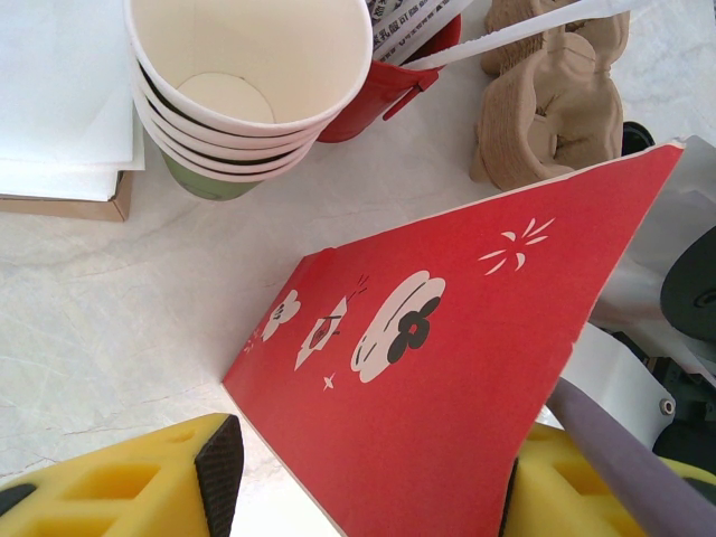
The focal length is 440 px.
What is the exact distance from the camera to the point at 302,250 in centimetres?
33.4

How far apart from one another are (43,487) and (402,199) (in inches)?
13.05

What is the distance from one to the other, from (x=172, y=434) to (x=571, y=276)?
0.079 m

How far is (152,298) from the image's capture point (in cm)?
29.2

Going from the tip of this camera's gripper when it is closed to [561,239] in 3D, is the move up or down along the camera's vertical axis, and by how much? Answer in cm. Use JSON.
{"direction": "up", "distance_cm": 4.1}

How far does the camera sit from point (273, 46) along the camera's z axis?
0.221 m

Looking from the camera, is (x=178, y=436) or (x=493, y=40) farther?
(x=493, y=40)

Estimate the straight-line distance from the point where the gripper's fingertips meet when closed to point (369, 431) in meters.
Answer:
0.012

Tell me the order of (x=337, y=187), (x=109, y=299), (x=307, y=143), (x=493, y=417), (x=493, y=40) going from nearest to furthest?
(x=493, y=417) → (x=307, y=143) → (x=493, y=40) → (x=109, y=299) → (x=337, y=187)

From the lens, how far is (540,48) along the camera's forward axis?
32.5cm

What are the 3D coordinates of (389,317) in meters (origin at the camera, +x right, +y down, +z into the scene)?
(0.011, 0.014, 0.132)

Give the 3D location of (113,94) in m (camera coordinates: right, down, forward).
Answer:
(-0.128, -0.094, 0.234)

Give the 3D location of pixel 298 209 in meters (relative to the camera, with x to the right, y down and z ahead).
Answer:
(-0.041, -0.046, 0.334)

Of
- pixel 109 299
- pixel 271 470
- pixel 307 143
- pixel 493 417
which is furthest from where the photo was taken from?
pixel 271 470

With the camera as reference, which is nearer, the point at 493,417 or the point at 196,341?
the point at 493,417

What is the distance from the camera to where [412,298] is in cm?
12.7

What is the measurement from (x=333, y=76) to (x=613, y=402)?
6.67 inches

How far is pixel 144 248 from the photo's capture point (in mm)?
292

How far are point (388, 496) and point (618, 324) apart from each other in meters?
0.174

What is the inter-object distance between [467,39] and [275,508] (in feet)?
1.394

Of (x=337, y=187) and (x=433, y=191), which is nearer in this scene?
(x=337, y=187)

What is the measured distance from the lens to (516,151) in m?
0.316

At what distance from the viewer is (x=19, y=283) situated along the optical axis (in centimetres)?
26.4

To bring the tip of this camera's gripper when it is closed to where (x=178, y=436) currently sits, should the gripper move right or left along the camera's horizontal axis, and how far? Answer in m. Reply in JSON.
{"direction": "left", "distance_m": 0.032}

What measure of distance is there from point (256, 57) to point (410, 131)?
17.4cm

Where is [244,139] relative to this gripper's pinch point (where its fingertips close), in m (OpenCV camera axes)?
(-0.041, -0.085, 0.074)

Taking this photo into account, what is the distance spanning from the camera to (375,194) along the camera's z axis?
360 millimetres
